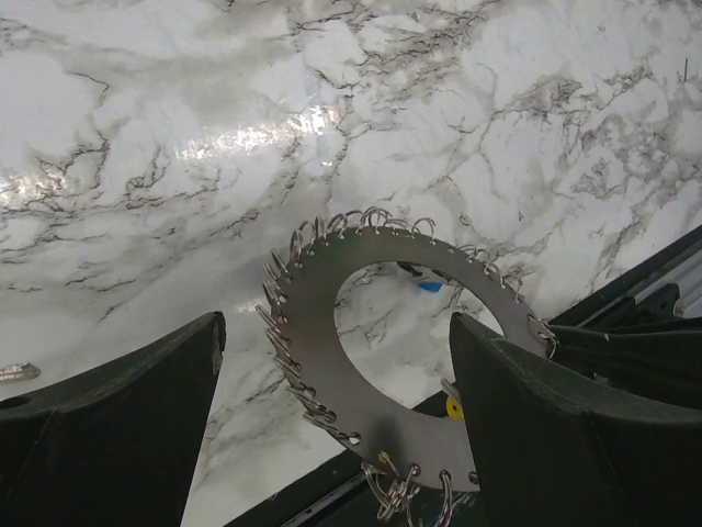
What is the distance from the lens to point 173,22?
221 millimetres

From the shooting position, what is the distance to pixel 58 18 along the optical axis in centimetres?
19.5

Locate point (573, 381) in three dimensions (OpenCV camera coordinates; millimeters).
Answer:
(45, 23, 87)

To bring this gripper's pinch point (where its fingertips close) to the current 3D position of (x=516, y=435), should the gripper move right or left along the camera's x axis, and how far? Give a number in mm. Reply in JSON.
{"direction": "right", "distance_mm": 41}

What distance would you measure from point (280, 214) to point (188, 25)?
4.35 inches

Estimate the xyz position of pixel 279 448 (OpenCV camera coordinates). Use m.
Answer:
(-0.047, 0.114, 0.271)

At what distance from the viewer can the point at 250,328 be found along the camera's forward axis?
0.837 feet

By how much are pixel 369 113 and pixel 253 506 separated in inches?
10.32

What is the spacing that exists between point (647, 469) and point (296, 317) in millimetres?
141

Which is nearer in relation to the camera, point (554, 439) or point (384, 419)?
point (554, 439)

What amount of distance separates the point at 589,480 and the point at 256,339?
21.6 centimetres

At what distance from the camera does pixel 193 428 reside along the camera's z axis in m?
0.12

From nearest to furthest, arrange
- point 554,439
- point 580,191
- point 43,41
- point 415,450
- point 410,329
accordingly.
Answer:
point 554,439 → point 415,450 → point 43,41 → point 410,329 → point 580,191

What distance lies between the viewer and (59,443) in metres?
0.07

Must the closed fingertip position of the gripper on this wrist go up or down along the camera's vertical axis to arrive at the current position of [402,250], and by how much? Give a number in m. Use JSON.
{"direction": "up", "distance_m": 0.028}

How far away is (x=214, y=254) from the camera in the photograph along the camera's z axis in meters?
0.24

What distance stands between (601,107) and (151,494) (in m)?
0.50

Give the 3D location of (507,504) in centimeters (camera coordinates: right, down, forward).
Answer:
(3.5, 5.3, 9.6)

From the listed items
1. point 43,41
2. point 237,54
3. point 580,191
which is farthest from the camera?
point 580,191

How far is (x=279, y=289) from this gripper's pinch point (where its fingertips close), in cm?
4.4

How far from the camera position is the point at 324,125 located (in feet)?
0.89

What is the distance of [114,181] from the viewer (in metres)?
0.21

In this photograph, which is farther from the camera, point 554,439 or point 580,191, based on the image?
point 580,191

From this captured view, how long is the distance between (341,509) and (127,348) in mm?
187

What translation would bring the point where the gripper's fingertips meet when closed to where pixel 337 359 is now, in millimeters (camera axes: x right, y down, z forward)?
(0, 19, 27)

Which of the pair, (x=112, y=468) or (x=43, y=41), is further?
(x=43, y=41)

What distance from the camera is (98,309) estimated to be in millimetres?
212
